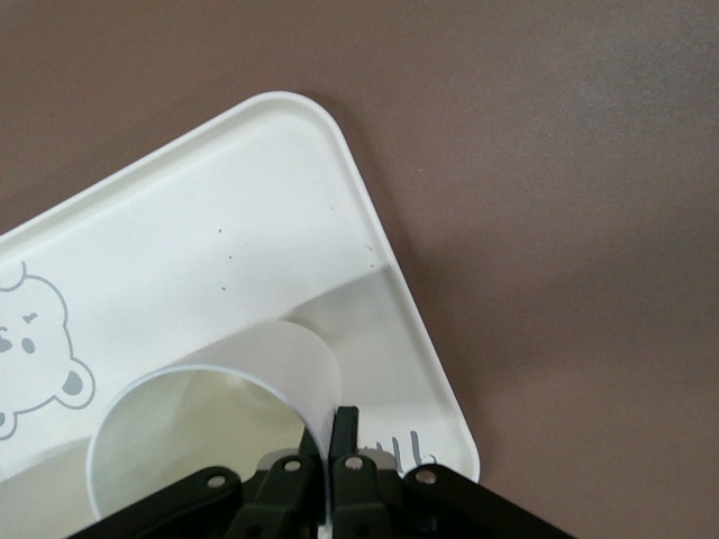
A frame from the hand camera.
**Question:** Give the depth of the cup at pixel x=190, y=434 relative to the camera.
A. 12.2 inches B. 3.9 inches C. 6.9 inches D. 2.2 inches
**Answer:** C.

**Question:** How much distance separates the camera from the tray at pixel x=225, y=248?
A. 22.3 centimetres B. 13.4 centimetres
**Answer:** A.

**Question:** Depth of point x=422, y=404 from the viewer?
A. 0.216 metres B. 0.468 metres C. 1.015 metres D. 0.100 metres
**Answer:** A.

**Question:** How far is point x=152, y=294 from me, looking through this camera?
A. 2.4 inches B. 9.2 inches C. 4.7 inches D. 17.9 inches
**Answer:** B.

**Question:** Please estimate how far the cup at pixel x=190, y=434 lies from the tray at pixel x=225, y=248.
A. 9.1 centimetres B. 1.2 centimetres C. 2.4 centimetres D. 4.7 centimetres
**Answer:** A.

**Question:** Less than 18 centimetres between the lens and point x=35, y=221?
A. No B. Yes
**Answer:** A.

